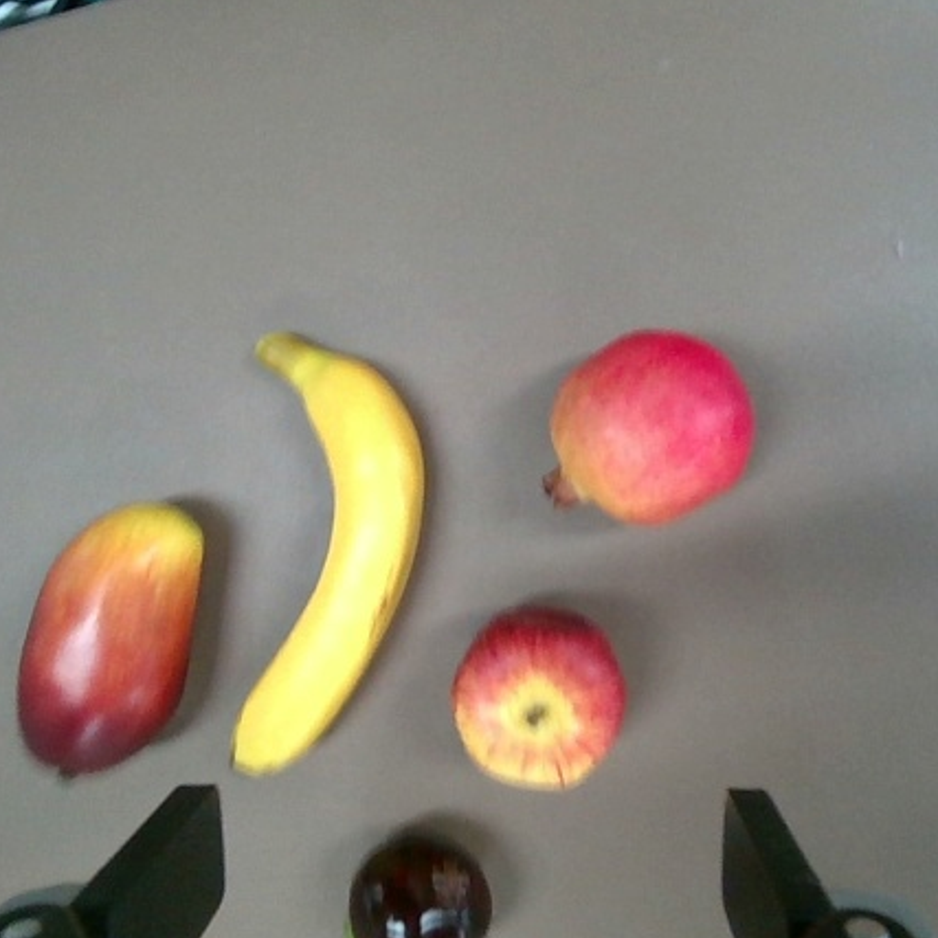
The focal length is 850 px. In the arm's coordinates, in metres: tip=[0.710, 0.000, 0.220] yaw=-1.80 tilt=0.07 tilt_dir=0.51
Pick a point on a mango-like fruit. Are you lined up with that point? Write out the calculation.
Mango-like fruit: at (113, 633)
Going straight down, the gripper lands at: (519, 659)
Error right in the image ≈ -0.163 m
Error up in the image ≈ 0.009 m
Image right, in the arm's axes = (cos(yaw), sin(yaw)) = (cos(-1.80), sin(-1.80)) = (-0.227, -0.974)
Image up, in the arm's axes = (-sin(yaw), cos(yaw)) = (0.974, -0.227)
Move = error right * image right + error up * image up = -0.163 * (-0.227, -0.974) + 0.009 * (0.974, -0.227) = (0.046, 0.157) m
New position = tip + move = (0.710, 0.000) + (0.046, 0.157) = (0.756, 0.157) m
Length of the move = sqrt(0.046^2 + 0.157^2) = 0.164 m
Lined up (within 0.02 m)? 0.164 >= 0.02, so no
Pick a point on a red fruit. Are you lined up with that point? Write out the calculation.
Red fruit: at (651, 427)
Going straight down, the gripper lands at: (519, 659)
Error right in the image ≈ 0.049 m
Error up in the image ≈ 0.085 m
Image right, in the arm's axes = (cos(yaw), sin(yaw)) = (cos(-1.80), sin(-1.80)) = (-0.227, -0.974)
Image up, in the arm's axes = (-sin(yaw), cos(yaw)) = (0.974, -0.227)
Move = error right * image right + error up * image up = 0.049 * (-0.227, -0.974) + 0.085 * (0.974, -0.227) = (0.072, -0.067) m
New position = tip + move = (0.710, 0.000) + (0.072, -0.067) = (0.782, -0.067) m
Length of the move = sqrt(0.072^2 + (-0.067)^2) = 0.098 m
Lined up (within 0.02 m)? 0.098 >= 0.02, so no
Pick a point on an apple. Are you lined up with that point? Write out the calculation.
Apple: at (541, 699)
Going straight down, the gripper lands at: (519, 659)
Error right in the image ≈ 0.008 m
Error up in the image ≈ -0.016 m
Image right, in the arm's axes = (cos(yaw), sin(yaw)) = (cos(-1.80), sin(-1.80)) = (-0.227, -0.974)
Image up, in the arm's axes = (-sin(yaw), cos(yaw)) = (0.974, -0.227)
Move = error right * image right + error up * image up = 0.008 * (-0.227, -0.974) + (-0.016) * (0.974, -0.227) = (-0.017, -0.004) m
New position = tip + move = (0.710, 0.000) + (-0.017, -0.004) = (0.693, -0.004) m
Length of the move = sqrt((-0.017)^2 + (-0.004)^2) = 0.017 m
Lined up (within 0.02 m)? 0.017 < 0.02, so yes
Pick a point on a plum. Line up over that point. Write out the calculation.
Plum: at (420, 910)
Going straight down, the gripper lands at: (519, 659)
Error right in the image ≈ -0.043 m
Error up in the image ≈ -0.106 m
Image right, in the arm's axes = (cos(yaw), sin(yaw)) = (cos(-1.80), sin(-1.80)) = (-0.227, -0.974)
Image up, in the arm's axes = (-sin(yaw), cos(yaw)) = (0.974, -0.227)
Move = error right * image right + error up * image up = -0.043 * (-0.227, -0.974) + (-0.106) * (0.974, -0.227) = (-0.093, 0.066) m
New position = tip + move = (0.710, 0.000) + (-0.093, 0.066) = (0.617, 0.066) m
Length of the move = sqrt((-0.093)^2 + 0.066^2) = 0.114 m
Lined up already (within 0.02 m)? 0.114 >= 0.02, so no
